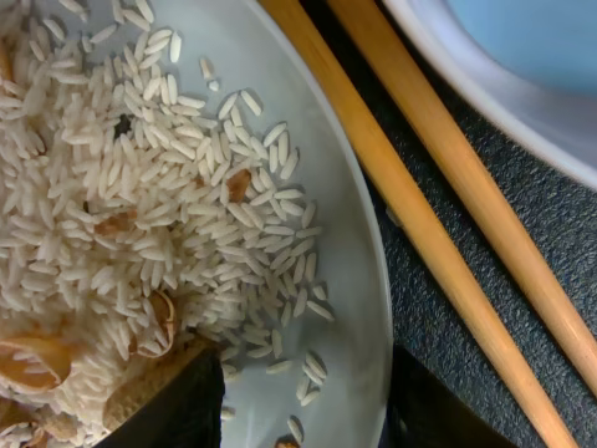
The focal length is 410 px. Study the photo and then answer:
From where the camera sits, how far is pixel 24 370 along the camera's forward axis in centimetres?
9.0

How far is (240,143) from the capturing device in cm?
9.2

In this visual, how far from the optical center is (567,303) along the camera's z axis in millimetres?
86

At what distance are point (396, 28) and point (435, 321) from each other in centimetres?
6.7

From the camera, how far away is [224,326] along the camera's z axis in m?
0.098

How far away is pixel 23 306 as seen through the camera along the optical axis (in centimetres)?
8.9

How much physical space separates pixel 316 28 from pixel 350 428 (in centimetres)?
9.4

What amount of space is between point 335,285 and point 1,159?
3.21 inches

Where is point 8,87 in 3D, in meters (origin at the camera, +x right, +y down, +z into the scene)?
(-0.066, -0.031, 0.092)

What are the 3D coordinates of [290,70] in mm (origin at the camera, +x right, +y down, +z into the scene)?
(-2, -33, 86)

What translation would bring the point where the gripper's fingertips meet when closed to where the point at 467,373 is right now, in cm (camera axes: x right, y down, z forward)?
(4.0, 0.2, 0.1)

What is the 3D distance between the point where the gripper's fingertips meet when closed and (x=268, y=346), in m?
0.010

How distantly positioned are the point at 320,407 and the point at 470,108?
7.9 centimetres

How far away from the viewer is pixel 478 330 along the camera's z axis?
0.295ft

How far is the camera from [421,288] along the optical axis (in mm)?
95

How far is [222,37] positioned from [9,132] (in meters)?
0.053

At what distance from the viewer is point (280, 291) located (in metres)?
0.096

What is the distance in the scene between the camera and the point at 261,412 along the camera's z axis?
0.344 ft

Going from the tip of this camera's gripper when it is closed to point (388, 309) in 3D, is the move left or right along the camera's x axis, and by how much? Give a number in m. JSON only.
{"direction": "right", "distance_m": 0.019}

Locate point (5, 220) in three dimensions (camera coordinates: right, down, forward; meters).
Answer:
(-0.065, -0.001, 0.090)
